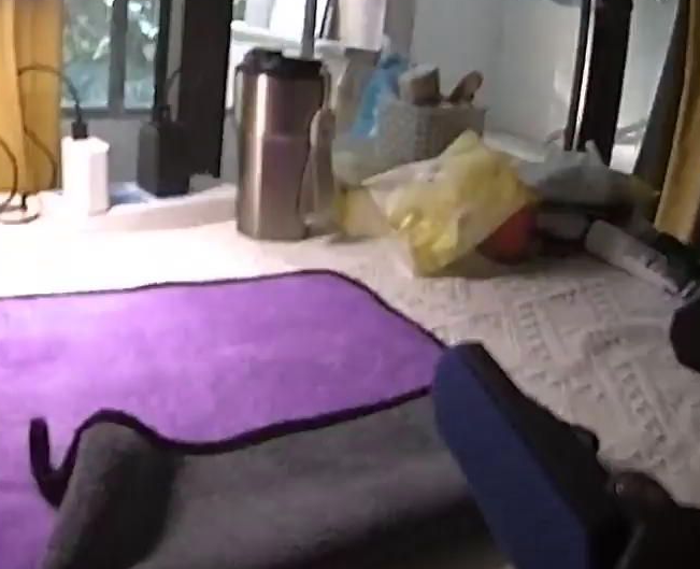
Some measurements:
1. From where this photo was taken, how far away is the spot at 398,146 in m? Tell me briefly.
Approximately 0.717 metres.
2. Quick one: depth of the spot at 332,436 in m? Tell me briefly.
I'd estimate 0.333 metres.
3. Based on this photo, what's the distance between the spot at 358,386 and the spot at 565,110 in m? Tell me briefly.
Best guess: 2.405 metres.
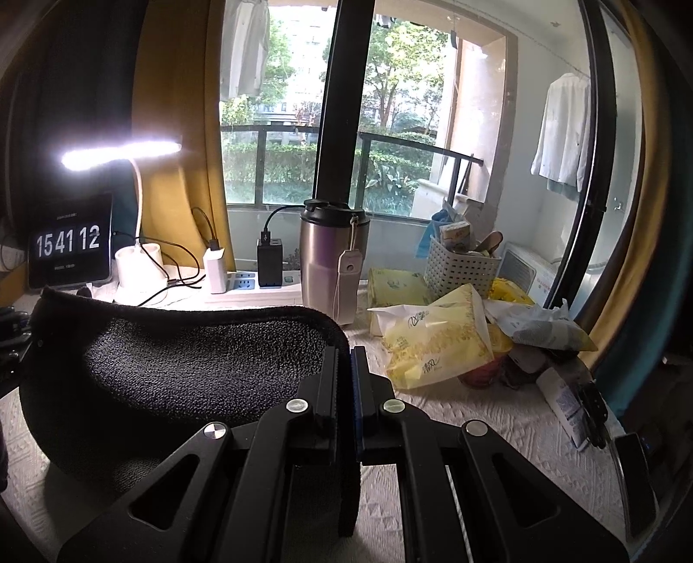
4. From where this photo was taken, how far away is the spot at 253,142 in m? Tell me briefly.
Approximately 1.817 metres.
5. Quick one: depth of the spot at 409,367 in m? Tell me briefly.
I'd estimate 0.267 metres.
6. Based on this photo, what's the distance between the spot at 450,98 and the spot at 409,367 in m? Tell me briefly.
Best guess: 2.887 metres.
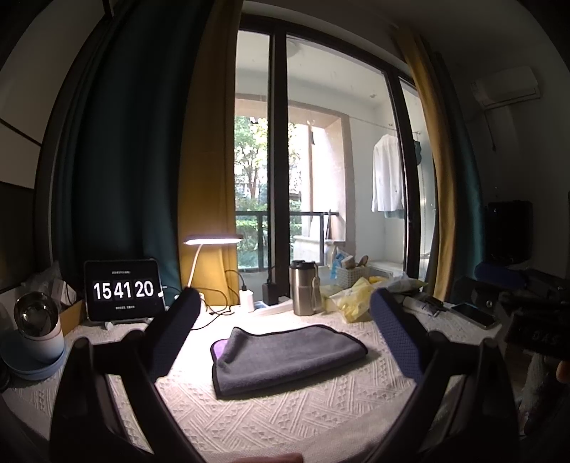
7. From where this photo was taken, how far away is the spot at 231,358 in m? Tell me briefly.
Approximately 0.369 metres.
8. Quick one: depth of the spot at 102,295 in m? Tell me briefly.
I'd estimate 0.434 metres.
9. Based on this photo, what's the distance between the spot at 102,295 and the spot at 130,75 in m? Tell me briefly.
Best guess: 0.706 metres.
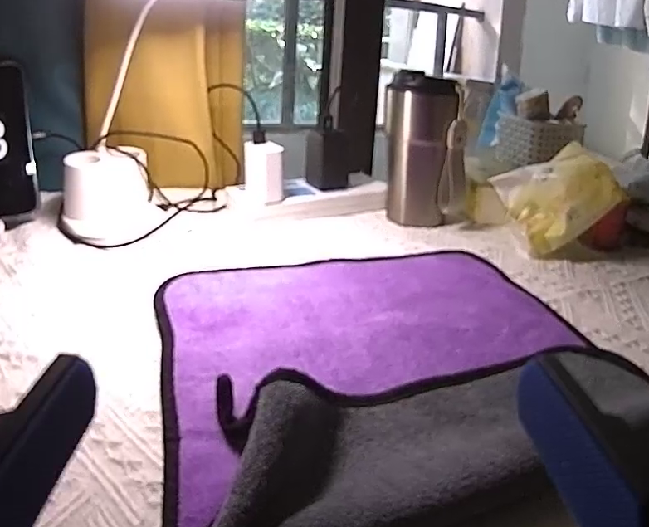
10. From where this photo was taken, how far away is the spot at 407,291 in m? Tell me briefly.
Approximately 0.415 metres.
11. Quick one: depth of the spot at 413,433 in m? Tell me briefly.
I'd estimate 0.259 metres.
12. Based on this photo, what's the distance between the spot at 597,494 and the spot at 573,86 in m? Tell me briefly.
Best guess: 2.805 metres.
